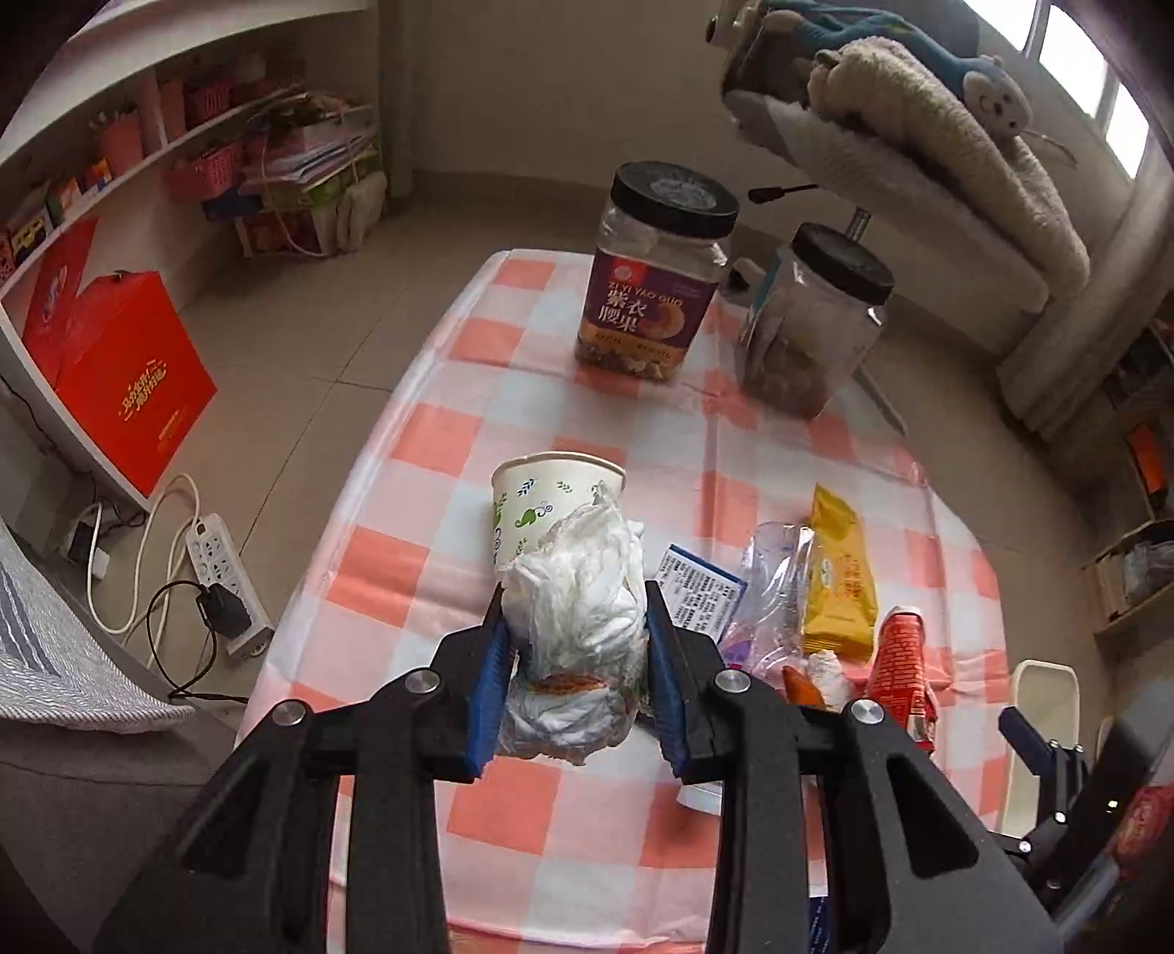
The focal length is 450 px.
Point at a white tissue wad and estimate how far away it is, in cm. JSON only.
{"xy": [572, 601], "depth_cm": 9.4}
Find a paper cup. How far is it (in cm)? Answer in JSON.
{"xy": [540, 488], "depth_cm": 26.3}
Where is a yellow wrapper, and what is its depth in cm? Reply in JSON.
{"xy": [841, 591], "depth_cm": 29.5}
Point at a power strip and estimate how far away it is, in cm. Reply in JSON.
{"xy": [213, 555], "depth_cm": 47.1}
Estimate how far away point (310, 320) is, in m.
0.771
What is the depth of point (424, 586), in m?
0.270
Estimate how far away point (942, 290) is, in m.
0.970
